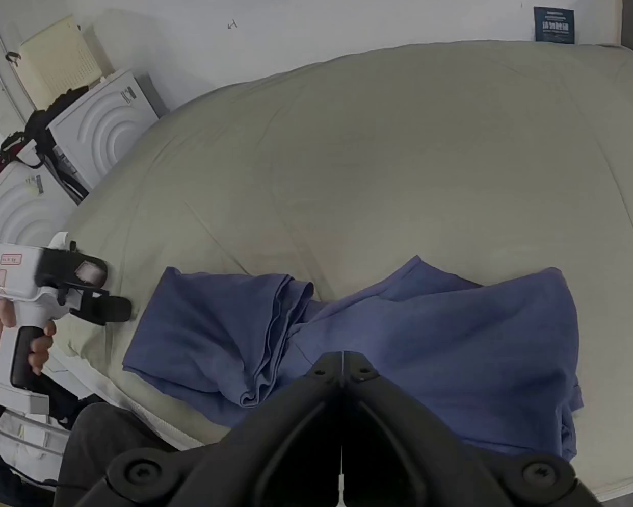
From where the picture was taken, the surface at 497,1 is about 23.8 inches away.
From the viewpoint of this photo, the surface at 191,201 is 20.3 inches away.
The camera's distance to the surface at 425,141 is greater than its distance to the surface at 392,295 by 5.3 inches.
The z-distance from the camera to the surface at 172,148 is 30.4 inches.
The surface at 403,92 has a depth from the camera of 20.7 inches.
